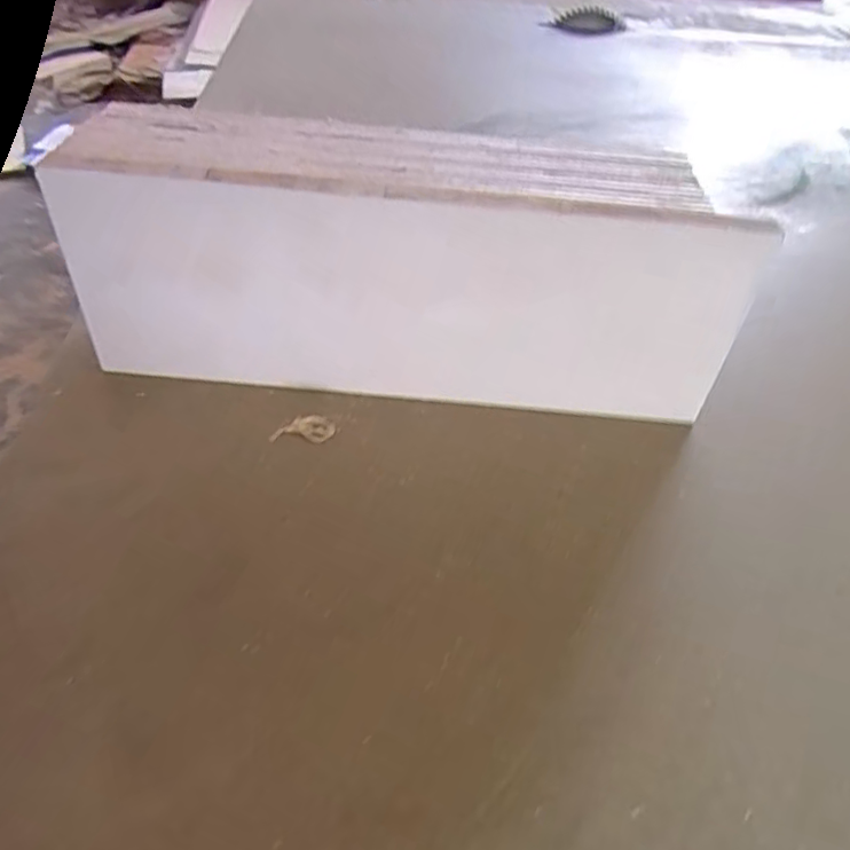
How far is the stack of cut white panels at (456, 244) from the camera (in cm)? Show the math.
Endpoints: (37, 182), (777, 249)
True size ~ 42.5 cm
Size in the image = sqrt((777 - 37)**2 + (249 - 182)**2) = 743 px
Focal length ~ 660 px
Depth = focal length * true size / size in the image = 660 * 42.5 / 743 = 37.8 cm
